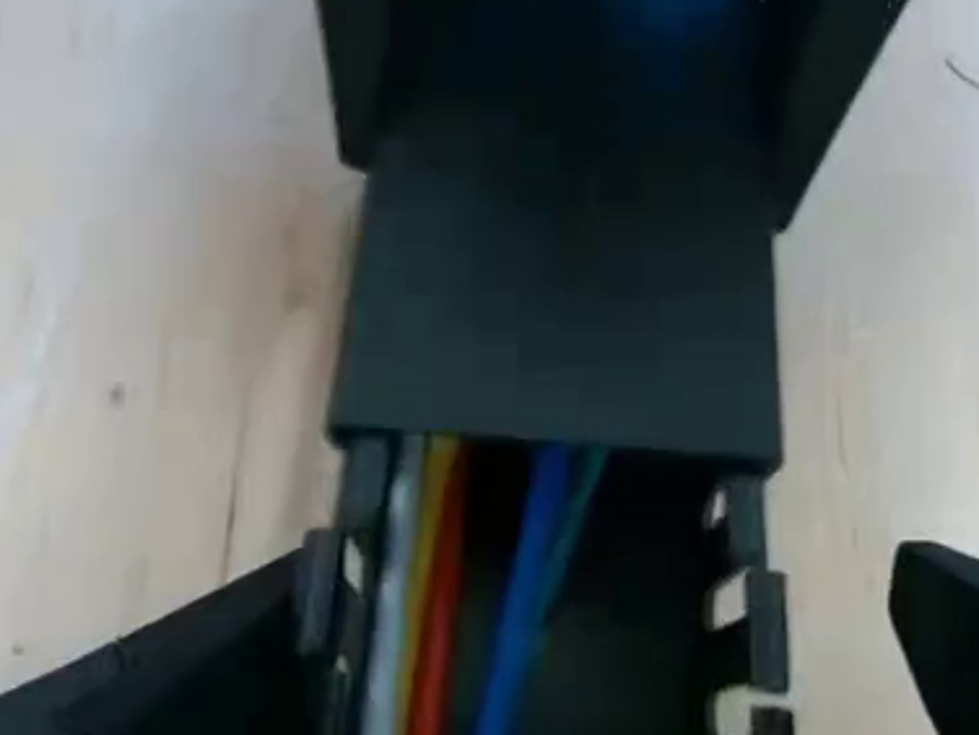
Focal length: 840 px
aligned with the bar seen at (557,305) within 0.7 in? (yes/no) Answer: No
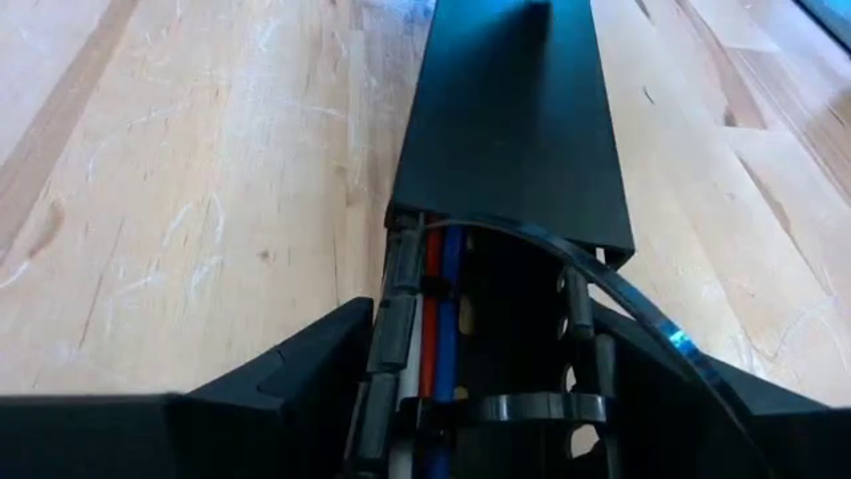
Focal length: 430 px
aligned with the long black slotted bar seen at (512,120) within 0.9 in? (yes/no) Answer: No
